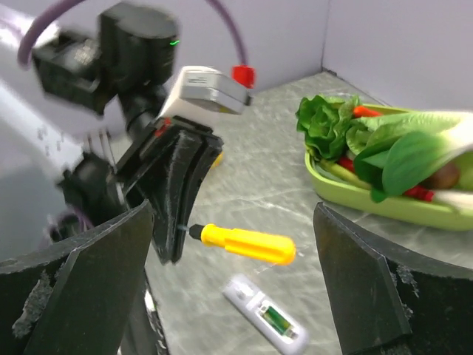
need width of the yellow handle at pixel (275,249)
Answer:
Around 0.017 m.
Which one is deeper in the image, the yellow handle at pixel (275,249) or the remote?
Answer:
The remote.
How far is the yellow handle at pixel (275,249) located from the remote at pixel (284,333)?
Answer:
Around 0.280 m.
